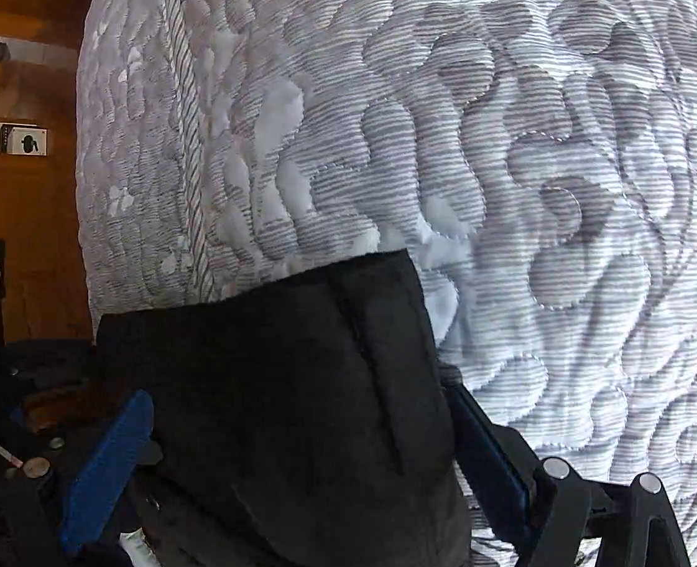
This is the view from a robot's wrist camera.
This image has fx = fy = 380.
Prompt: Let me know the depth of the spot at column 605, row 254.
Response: Around 105 mm

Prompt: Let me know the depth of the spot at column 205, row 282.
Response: Around 180 mm

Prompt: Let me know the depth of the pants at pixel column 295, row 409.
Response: Around 115 mm

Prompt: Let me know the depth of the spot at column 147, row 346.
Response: Around 159 mm

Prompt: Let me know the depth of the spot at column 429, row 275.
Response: Around 129 mm

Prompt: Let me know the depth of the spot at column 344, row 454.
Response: Around 108 mm

